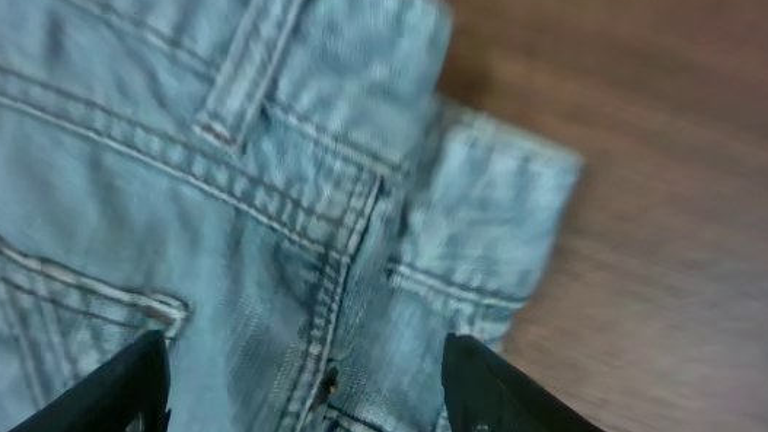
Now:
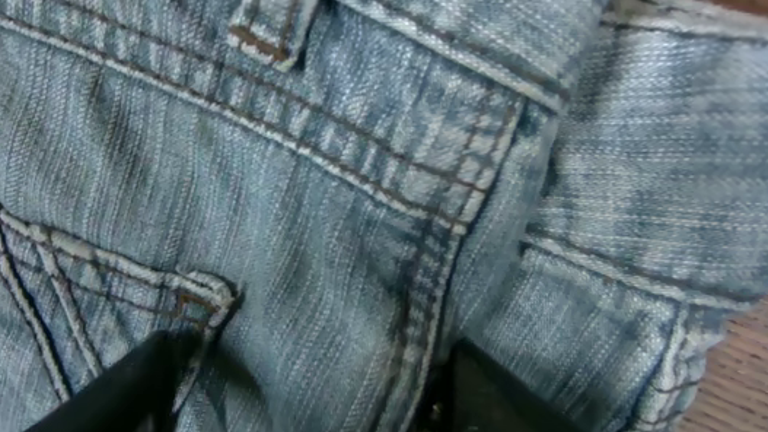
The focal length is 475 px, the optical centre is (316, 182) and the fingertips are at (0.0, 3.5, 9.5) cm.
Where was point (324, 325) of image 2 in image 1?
[254, 329]
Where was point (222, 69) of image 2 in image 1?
[187, 149]
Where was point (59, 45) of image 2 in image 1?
[67, 126]
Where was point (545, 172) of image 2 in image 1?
[398, 222]
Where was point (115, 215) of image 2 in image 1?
[99, 251]
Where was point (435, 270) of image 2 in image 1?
[331, 290]
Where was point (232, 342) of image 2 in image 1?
[184, 347]
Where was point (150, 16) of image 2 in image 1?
[139, 111]
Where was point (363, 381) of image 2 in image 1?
[280, 368]
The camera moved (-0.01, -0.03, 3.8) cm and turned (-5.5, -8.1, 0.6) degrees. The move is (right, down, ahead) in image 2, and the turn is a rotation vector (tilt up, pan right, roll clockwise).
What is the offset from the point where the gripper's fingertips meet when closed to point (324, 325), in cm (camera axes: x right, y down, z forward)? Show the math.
In image 1: (254, 329)
Lens distortion: small
With the camera's turn undone = (254, 329) rotated by (5.5, 8.1, -0.6) degrees = (323, 280)
Disparity in y = 280 − 325 = -45 px
Pixels from centre = 280 − 182 = 98 px
Depth = (focal length × move down − pixels from centre × move ahead) / disparity = (475 × (-0.03) − 98 × 3.8) / (-45) = (-14.25 − 372.4) / (-45) = -386.65 / (-45) = 8.6 cm
Right of the camera = (x − centre x) × depth / focal length = (324 − 316) × 8.6 / 475 = 0.1 cm
Down from the camera = (y − centre y) × depth / focal length = (325 − 182) × 8.6 / 475 = 2.6 cm
From the fingertips = (right, down, depth) − fingertips = (0.1, 2.6, 8.6) − (0.0, 3.5, 9.5) = (0.1, -0.9, -0.9) cm
Between the fingers? maybe
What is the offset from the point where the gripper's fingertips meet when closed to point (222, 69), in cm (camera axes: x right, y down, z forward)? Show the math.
In image 1: (187, 149)
Lens distortion: small
With the camera's turn undone = (187, 149) rotated by (5.5, 8.1, -0.6) degrees = (255, 105)
Disparity in y = 105 − 69 = 36 px
Pixels from centre = 105 − 182 = -77 px
Depth = (focal length × move down − pixels from centre × move ahead) / disparity = (475 × (-0.03) − (-77) × 3.8) / 36 = (-14.25 − (-292.6)) / 36 = 278.35 / 36 = 7.7 cm
Right of the camera = (x − centre x) × depth / focal length = (222 − 316) × 7.7 / 475 = -1.5 cm
Down from the camera = (y − centre y) × depth / focal length = (69 − 182) × 7.7 / 475 = -1.8 cm
From the fingertips = (right, down, depth) − fingertips = (-1.5, -1.8, 7.7) − (0.0, 3.5, 9.5) = (-1.5, -5.3, -1.8) cm
Between the fingers? no
